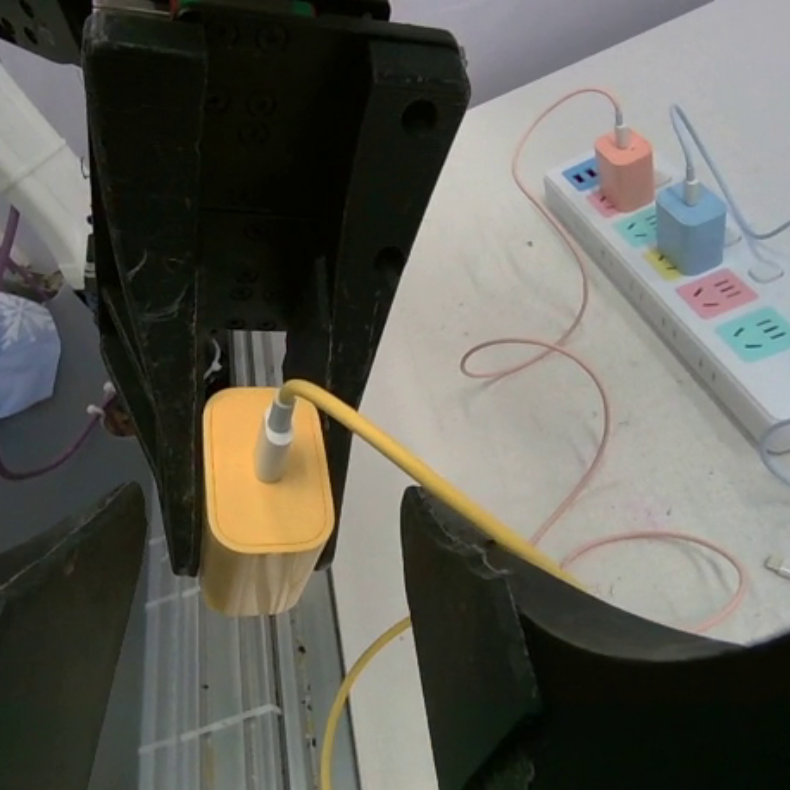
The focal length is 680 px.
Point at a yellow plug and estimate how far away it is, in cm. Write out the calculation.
Position in the image: (268, 530)
Opposite edges: (206, 501), (332, 501)
Span in pixels = 332 - 206 = 126 px
True span: about 2.7 cm
Depth = focal length * true span / span in pixels = 680 * 2.7 / 126 = 14.6 cm
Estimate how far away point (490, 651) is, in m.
0.08
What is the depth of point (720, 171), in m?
0.52
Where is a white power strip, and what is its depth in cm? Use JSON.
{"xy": [761, 337], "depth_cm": 38.6}
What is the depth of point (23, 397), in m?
0.69
